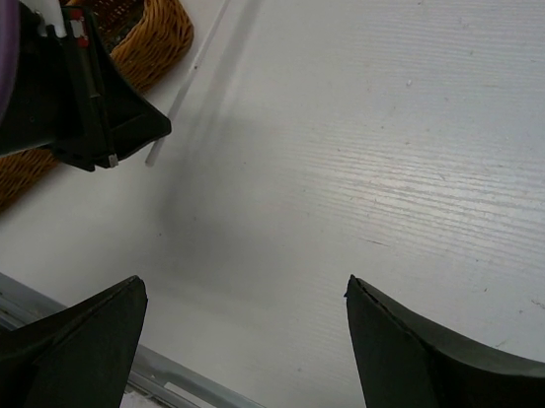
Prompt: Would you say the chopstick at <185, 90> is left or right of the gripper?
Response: left

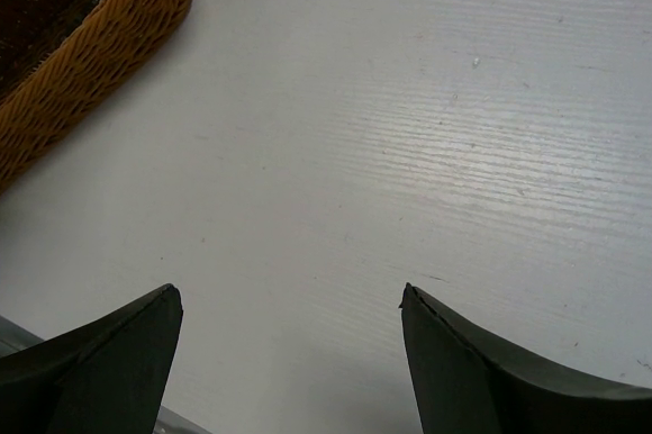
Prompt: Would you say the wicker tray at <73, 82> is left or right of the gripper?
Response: left

